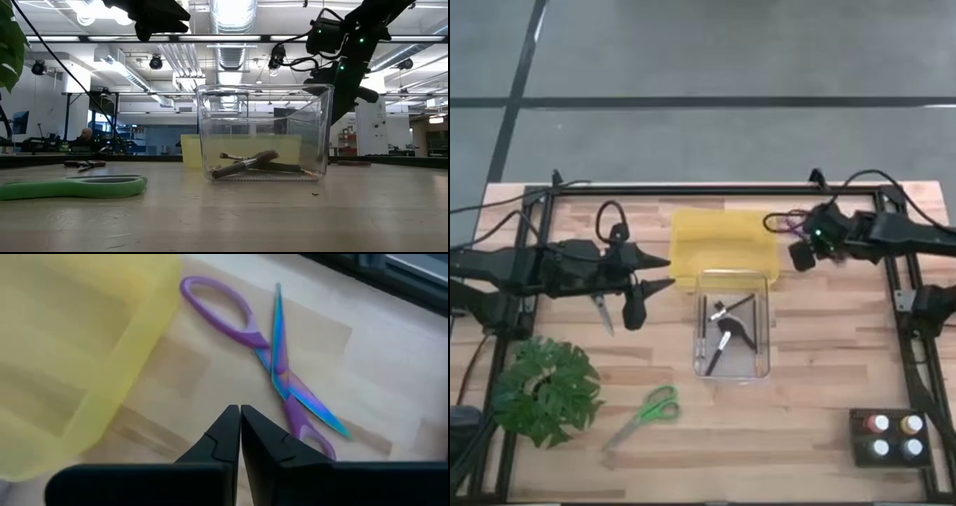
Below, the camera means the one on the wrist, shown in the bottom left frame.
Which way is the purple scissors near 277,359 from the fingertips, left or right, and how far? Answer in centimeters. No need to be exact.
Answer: 4 centimeters to the right.
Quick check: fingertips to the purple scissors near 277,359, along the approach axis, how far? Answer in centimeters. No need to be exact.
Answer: 11 centimeters.
